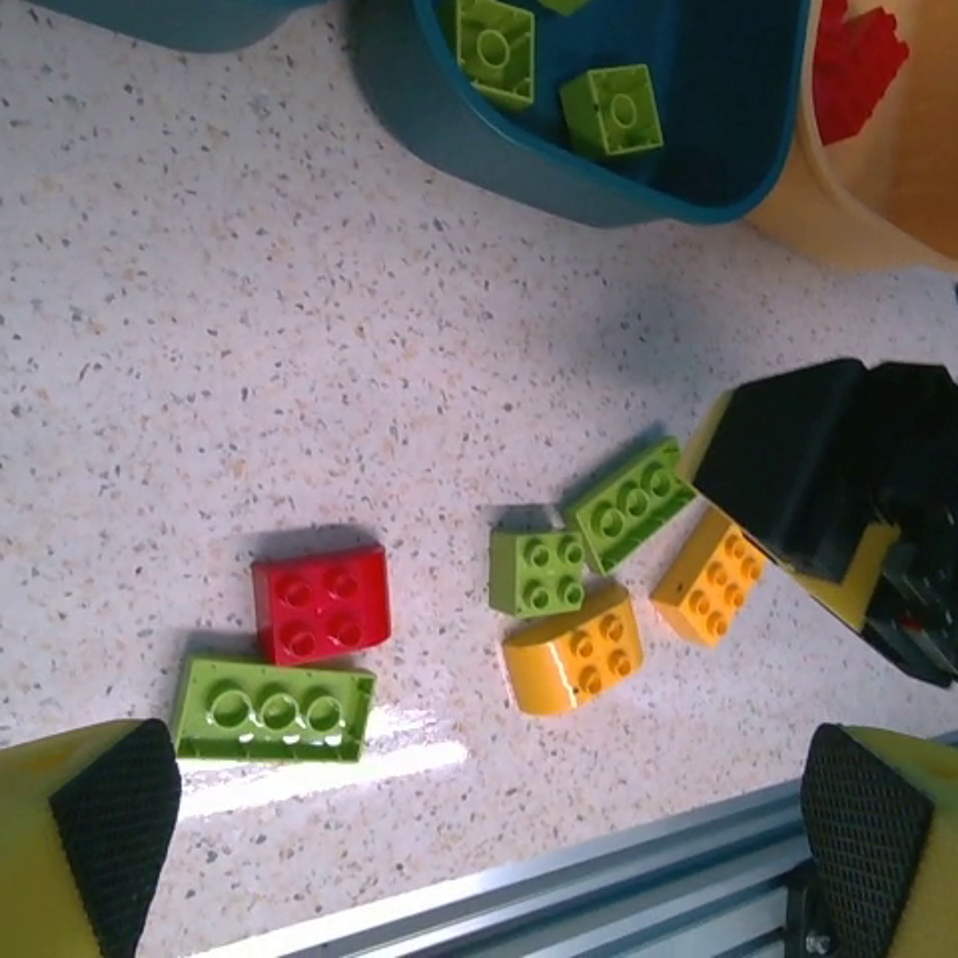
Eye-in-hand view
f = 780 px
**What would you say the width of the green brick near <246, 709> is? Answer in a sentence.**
A grasp on the green brick near <246, 709> requires a jaw opening of about 1.2 inches.

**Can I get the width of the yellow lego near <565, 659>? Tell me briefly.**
The yellow lego near <565, 659> is roughly 1.4 inches across.

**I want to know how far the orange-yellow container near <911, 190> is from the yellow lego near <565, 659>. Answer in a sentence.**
The segment joining the orange-yellow container near <911, 190> and the yellow lego near <565, 659> has a length of 12.6 inches.

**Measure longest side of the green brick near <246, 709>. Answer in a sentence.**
A ruler laid along the green brick near <246, 709> would read about 2.5 inches.

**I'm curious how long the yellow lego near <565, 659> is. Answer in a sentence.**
Based on the photo, the length of the yellow lego near <565, 659> is estimated at 2.2 inches.

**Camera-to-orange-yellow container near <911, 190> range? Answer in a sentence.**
The distance from the camera to the orange-yellow container near <911, 190> is 16.4 inches.

